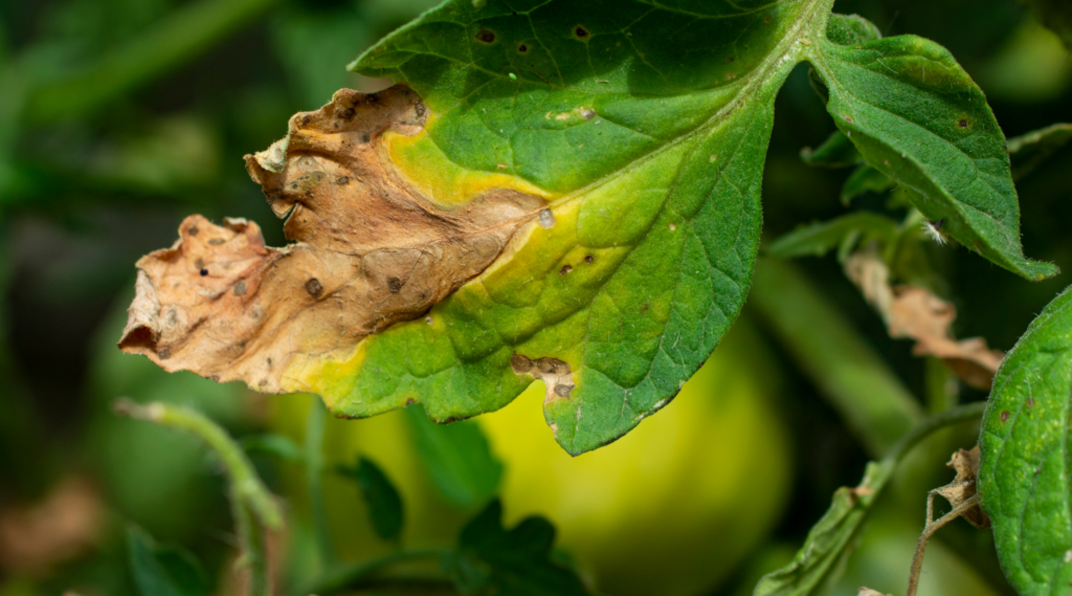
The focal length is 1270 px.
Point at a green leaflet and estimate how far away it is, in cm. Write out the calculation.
Pixel: (930, 138)
Endpoints: (835, 18), (1043, 278)
Size in the image = sqrt((1043 - 835)**2 + (278 - 18)**2) = 333 px
Actual size ~ 3.2 cm
Depth = focal length * actual size / size in the image = 1270 * 3.2 / 333 = 12.2 cm
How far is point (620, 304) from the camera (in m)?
0.13
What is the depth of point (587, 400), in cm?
12.9
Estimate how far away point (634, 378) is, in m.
0.13
